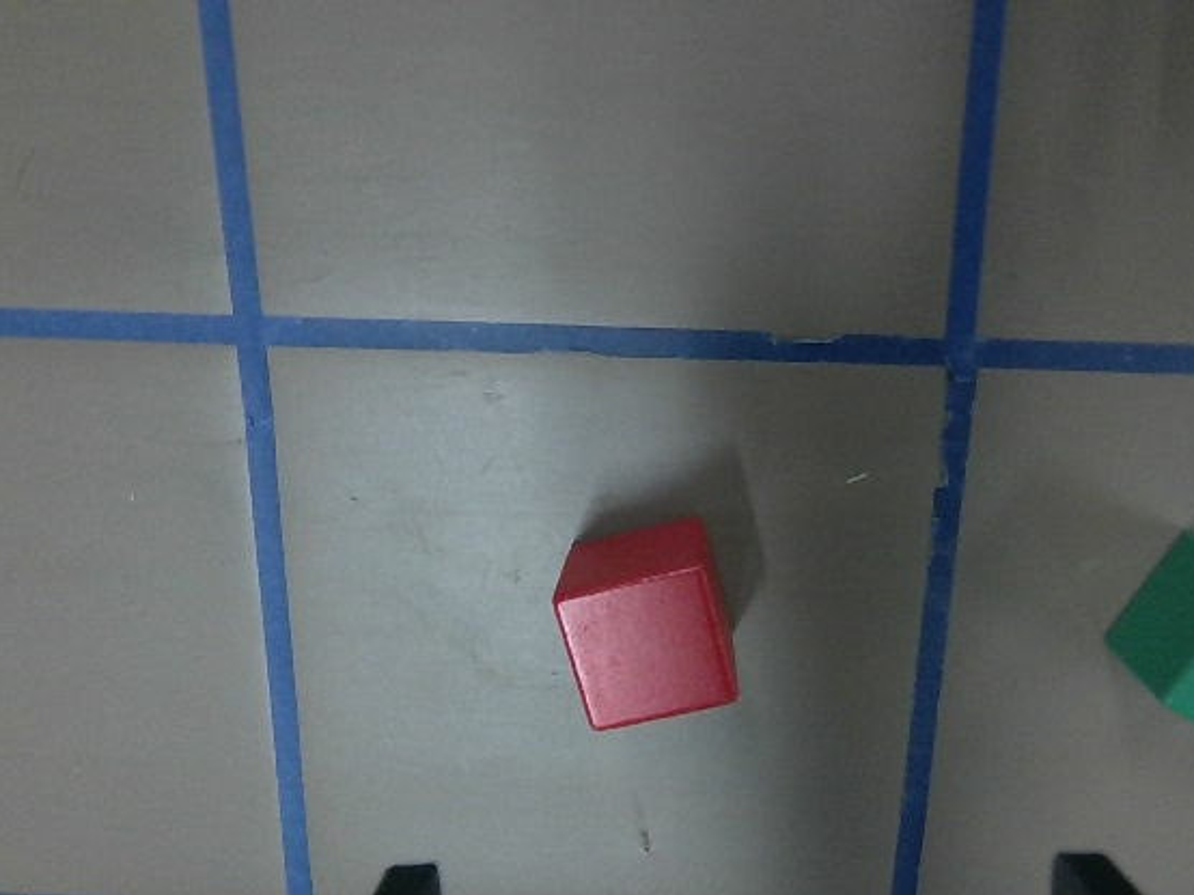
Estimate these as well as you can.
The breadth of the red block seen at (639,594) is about 0.051 meters.
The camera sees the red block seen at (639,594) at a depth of 0.306 meters.
